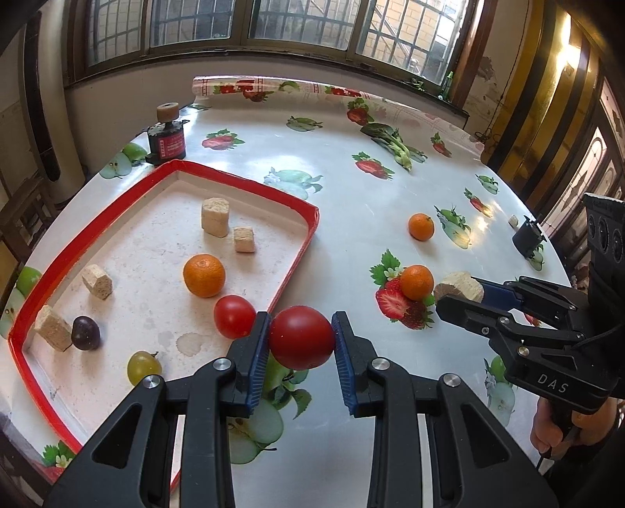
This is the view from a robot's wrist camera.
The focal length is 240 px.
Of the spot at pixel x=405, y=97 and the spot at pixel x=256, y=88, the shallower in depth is the spot at pixel x=256, y=88.
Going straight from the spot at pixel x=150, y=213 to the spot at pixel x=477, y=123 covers 168.8 centimeters.
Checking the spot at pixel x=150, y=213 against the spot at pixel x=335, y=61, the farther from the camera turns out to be the spot at pixel x=335, y=61.
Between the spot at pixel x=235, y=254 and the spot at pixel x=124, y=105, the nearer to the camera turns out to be the spot at pixel x=235, y=254.
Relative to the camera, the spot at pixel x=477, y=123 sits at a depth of 102.3 centimeters.
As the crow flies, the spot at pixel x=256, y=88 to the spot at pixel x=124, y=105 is 137.2 centimeters.
